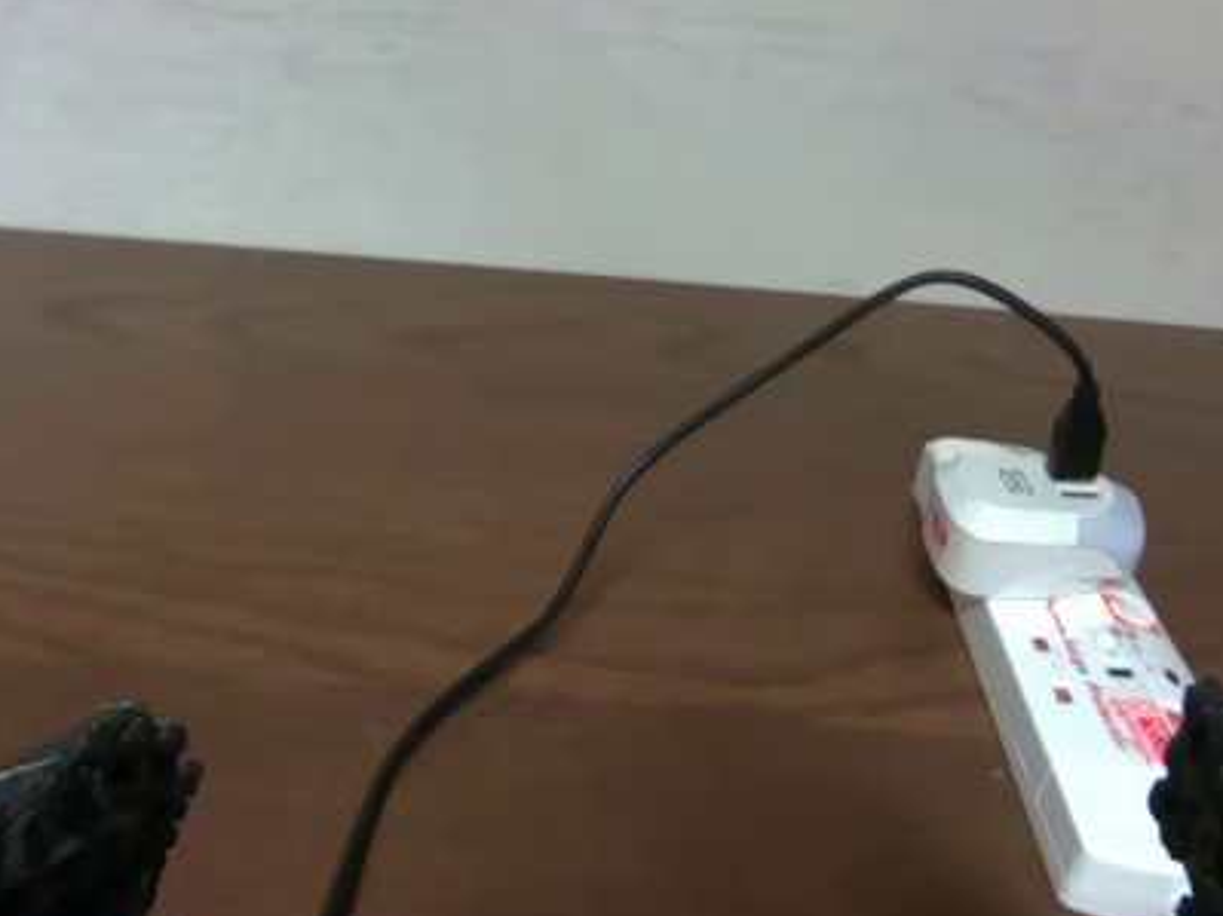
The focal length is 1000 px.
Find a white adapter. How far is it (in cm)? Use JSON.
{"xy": [1034, 540], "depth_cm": 32.8}
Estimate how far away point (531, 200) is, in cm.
60.0
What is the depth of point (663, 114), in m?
0.572
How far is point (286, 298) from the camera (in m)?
0.564
